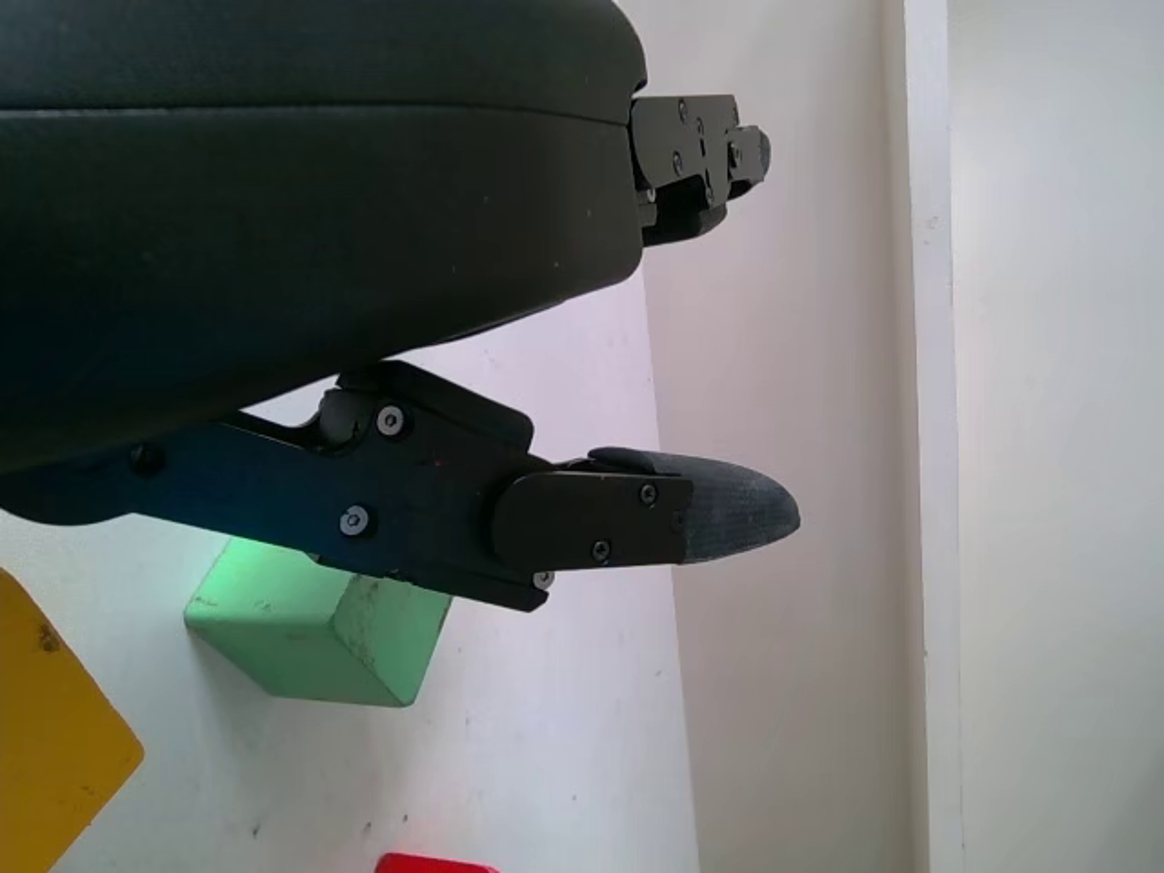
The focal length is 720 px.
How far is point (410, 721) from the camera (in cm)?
27.2
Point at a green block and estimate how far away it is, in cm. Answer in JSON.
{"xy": [319, 628], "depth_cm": 15.7}
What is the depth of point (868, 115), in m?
0.506
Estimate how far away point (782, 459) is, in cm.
57.1
